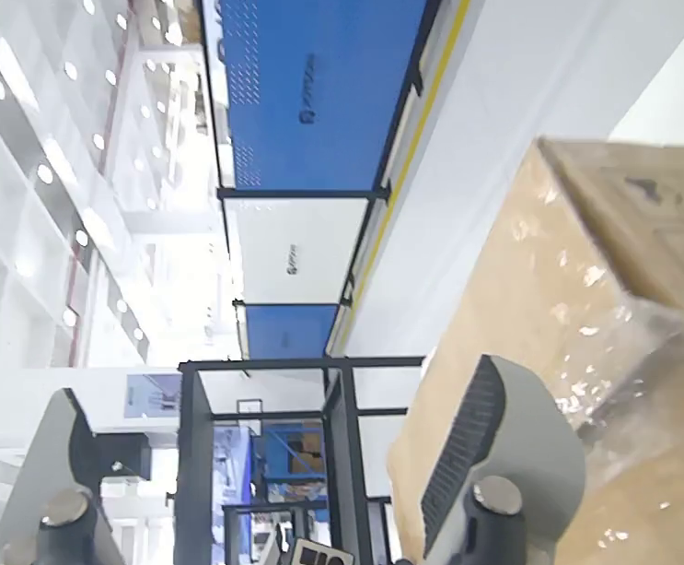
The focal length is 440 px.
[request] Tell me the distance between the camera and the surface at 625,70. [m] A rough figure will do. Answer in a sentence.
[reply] The range from the camera to the surface at 625,70 is 1.2 m.
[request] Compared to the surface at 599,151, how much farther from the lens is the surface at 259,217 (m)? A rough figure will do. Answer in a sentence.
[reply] The difference in camera distance, the surface at 259,217 minus the surface at 599,151, is 2.4 m.
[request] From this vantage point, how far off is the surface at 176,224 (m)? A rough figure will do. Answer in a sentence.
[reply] Relative to the camera, the surface at 176,224 sits at a depth of 5.9 m.
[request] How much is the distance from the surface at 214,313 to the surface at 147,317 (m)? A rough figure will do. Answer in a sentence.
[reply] The vector from the surface at 214,313 to the surface at 147,317 has a length of 0.9 m.
